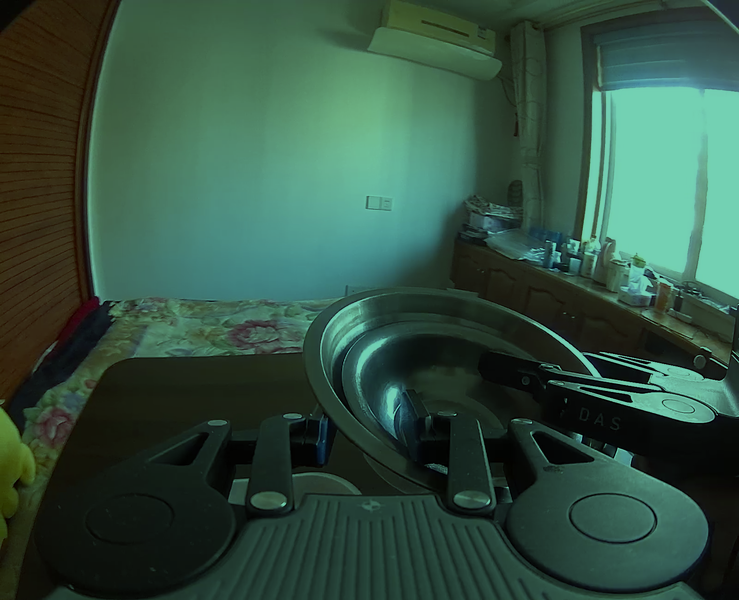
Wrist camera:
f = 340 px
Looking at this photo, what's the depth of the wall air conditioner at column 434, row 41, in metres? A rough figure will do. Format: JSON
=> {"value_m": 1.5}
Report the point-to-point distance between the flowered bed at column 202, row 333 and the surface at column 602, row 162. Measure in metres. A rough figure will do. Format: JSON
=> {"value_m": 2.2}
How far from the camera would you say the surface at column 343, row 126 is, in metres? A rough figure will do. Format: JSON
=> {"value_m": 1.8}
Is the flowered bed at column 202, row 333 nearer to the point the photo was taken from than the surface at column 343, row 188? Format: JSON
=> {"value": true}
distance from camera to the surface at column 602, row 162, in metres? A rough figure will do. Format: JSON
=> {"value_m": 1.5}
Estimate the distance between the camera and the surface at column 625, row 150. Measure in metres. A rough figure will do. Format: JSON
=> {"value_m": 1.4}
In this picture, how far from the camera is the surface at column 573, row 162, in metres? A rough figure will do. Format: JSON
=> {"value_m": 1.6}
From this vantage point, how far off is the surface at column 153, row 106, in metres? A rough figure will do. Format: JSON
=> {"value_m": 1.4}
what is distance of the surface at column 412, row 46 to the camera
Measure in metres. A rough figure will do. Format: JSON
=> {"value_m": 1.6}
